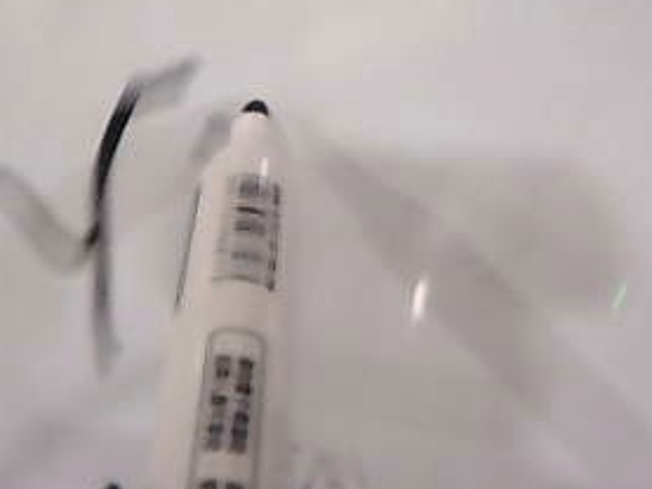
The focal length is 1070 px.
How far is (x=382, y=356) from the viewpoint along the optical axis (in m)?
0.202

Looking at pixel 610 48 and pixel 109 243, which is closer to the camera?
pixel 610 48

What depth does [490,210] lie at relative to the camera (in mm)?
182

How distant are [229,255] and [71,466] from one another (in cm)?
11.9

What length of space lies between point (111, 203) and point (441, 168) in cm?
6.3

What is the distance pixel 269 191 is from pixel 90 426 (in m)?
0.100

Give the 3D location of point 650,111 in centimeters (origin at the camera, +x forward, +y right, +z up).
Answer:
(16.6, 5.0, 2.1)

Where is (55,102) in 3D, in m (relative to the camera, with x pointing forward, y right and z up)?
(0.192, -0.049, 0.026)

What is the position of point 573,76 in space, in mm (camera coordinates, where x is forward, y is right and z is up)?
(166, 39, 26)

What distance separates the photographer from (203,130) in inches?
7.38

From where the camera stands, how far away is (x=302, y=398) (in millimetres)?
212

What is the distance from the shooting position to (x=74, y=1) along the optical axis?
18.0 centimetres

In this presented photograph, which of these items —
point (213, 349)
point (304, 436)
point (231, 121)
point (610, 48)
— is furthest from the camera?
point (304, 436)

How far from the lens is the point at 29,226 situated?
8.18 inches

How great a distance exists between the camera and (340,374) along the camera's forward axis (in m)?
0.207

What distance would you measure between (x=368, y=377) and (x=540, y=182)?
5.3cm

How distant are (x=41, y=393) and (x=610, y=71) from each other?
135 millimetres

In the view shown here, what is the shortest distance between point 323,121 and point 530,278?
0.045 m

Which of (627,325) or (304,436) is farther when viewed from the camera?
(304,436)

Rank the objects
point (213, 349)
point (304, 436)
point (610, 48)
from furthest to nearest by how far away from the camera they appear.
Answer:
point (304, 436)
point (610, 48)
point (213, 349)

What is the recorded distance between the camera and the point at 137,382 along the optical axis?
0.221 m

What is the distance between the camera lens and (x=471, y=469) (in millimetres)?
210

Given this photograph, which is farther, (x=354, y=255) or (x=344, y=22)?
(x=354, y=255)
